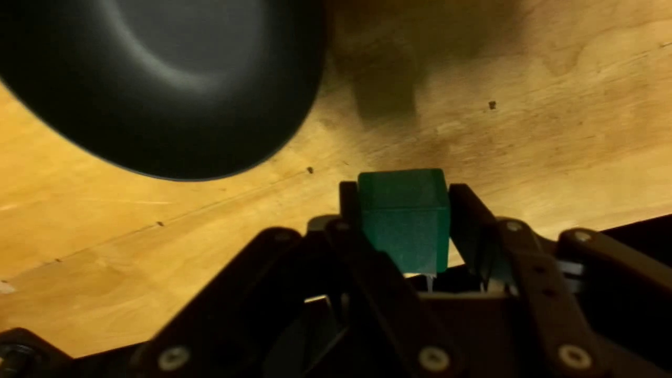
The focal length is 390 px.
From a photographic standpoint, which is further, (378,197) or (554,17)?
(554,17)

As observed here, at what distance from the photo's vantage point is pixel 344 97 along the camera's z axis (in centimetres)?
26.2

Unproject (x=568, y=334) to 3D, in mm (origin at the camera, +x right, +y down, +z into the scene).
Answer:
(43, 27, 73)

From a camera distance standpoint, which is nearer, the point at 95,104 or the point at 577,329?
the point at 577,329

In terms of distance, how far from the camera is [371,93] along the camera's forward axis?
259 millimetres

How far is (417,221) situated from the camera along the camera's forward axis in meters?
0.154

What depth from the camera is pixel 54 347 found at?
0.491 m

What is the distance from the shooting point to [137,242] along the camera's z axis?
363mm

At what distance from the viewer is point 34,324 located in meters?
0.463

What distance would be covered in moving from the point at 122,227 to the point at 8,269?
0.160 m

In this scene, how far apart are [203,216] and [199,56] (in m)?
0.142

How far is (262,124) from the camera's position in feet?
0.786

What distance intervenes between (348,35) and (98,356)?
521 mm

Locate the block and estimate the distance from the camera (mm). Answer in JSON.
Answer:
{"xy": [403, 220], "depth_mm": 154}

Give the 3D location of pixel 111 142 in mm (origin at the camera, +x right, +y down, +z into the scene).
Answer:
(-138, -29, 235)

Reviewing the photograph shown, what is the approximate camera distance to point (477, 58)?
0.792 ft

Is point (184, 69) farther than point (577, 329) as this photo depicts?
Yes

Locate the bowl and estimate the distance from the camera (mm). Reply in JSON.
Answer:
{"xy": [200, 120], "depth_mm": 258}

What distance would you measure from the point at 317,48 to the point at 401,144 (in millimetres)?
102
